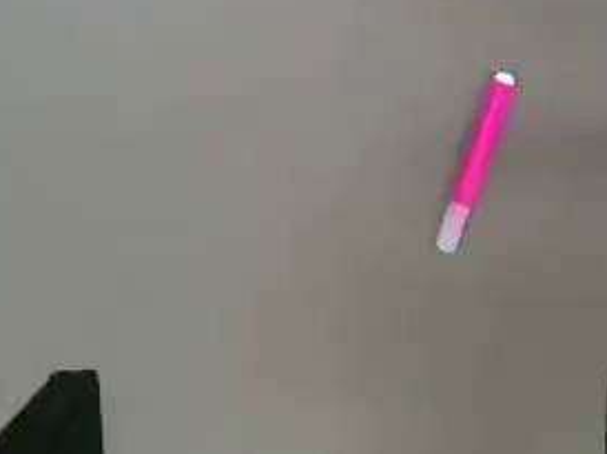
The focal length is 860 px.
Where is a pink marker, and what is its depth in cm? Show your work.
Position in the image: (501, 85)
Opposite edges: (445, 250), (507, 72)
Span in the image = √((507 - 445)² + (250 - 72)²) = 188 px
Physical span ≈ 13.4 cm
Depth = focal length · physical span / span in the image = 860 · 13.4 / 188 = 61.3 cm
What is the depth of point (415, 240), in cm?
61.7
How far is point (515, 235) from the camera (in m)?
0.617
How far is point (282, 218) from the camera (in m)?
0.613
